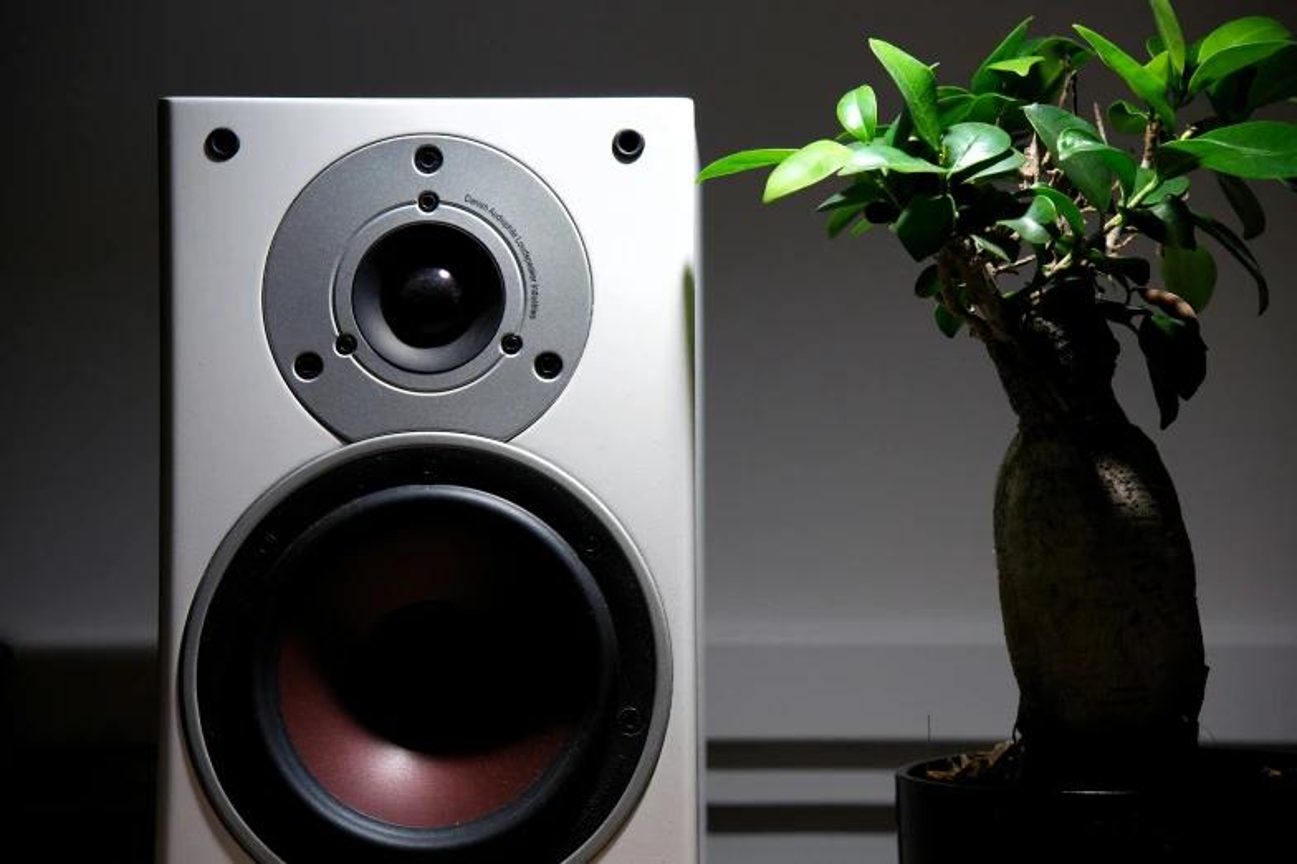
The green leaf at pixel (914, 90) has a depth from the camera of 56.5 centimeters.
